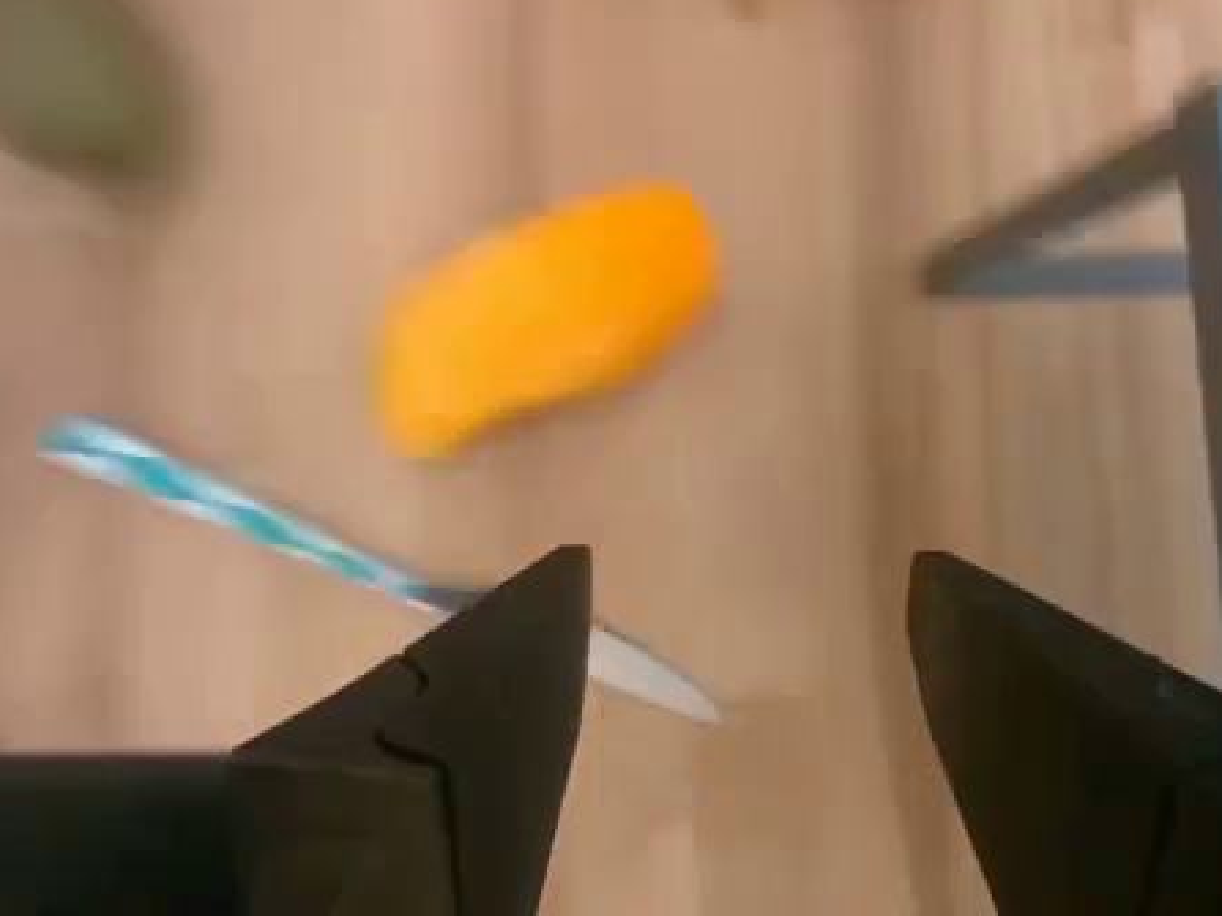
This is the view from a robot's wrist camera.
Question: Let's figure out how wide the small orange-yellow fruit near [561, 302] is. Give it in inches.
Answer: 2.1 inches.

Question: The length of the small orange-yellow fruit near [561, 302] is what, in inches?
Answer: 4.3 inches.

